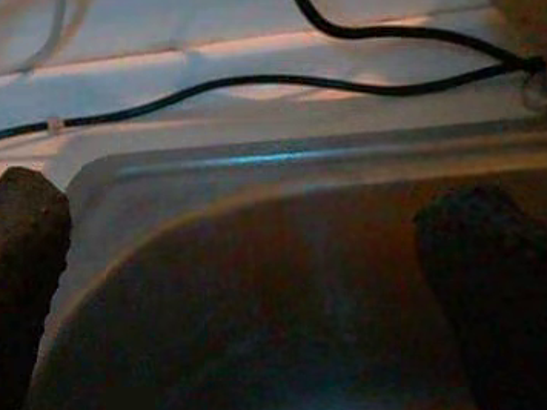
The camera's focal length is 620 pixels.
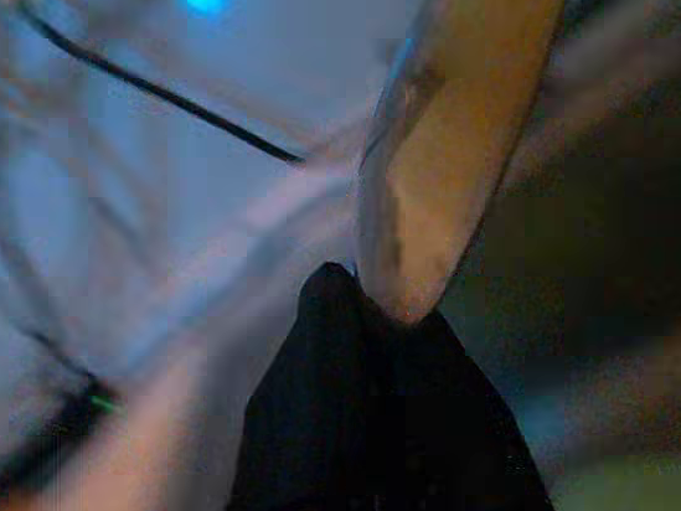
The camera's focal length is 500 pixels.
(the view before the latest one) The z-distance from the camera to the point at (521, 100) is 32 centimeters.
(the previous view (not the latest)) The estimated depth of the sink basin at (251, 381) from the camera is 33 centimeters.
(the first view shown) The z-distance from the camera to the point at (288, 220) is 30 centimeters.
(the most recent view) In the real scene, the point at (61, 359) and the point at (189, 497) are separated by 24 centimeters, point to point.
